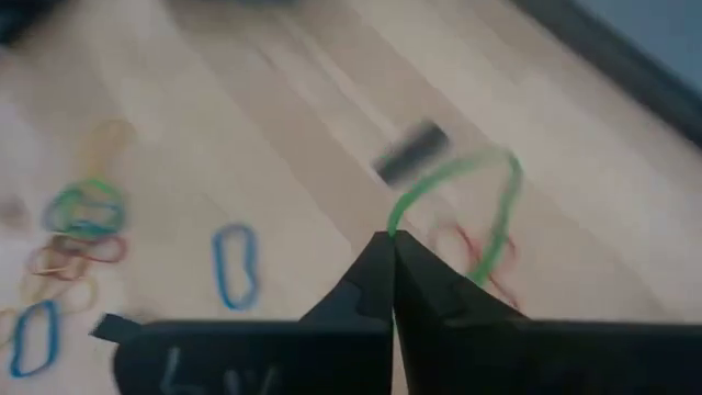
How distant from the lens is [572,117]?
282 millimetres

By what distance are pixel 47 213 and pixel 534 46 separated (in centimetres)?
48.1

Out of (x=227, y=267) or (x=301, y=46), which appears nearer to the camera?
(x=227, y=267)

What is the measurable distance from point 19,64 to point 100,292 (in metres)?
0.287

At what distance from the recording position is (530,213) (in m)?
0.273

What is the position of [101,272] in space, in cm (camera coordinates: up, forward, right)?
(-7.1, 32.7, -22.9)

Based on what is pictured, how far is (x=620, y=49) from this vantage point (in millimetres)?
272

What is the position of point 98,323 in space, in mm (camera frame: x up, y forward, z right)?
(-107, 298, -212)

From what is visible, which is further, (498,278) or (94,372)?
(94,372)

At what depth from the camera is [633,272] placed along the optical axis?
0.252m

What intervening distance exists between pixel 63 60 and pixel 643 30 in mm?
555

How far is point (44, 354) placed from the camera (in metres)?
0.319

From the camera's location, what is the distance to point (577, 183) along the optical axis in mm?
271

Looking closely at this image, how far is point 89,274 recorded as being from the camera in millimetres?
328

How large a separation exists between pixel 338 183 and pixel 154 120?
20.0cm

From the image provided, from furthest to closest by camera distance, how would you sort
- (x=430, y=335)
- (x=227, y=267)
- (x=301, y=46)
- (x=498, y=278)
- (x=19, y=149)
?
(x=19, y=149)
(x=301, y=46)
(x=227, y=267)
(x=498, y=278)
(x=430, y=335)

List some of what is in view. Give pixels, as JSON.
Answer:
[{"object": "green rubber band", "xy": [472, 203]}]

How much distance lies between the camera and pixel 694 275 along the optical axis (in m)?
0.245
